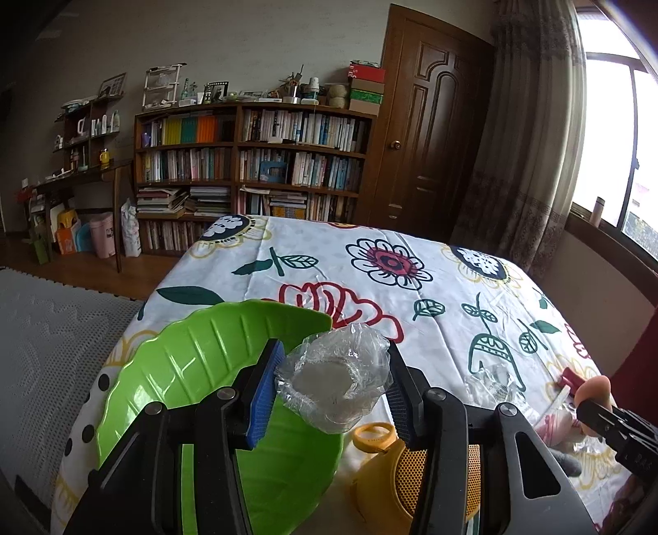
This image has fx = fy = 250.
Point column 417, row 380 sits 3 in from the camera.
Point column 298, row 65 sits 46 in from the camera.
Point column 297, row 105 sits 48 in from the camera.
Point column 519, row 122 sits 40 in from the camera.
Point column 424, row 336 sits 12 in from the camera.
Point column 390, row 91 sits 52 in from the camera.
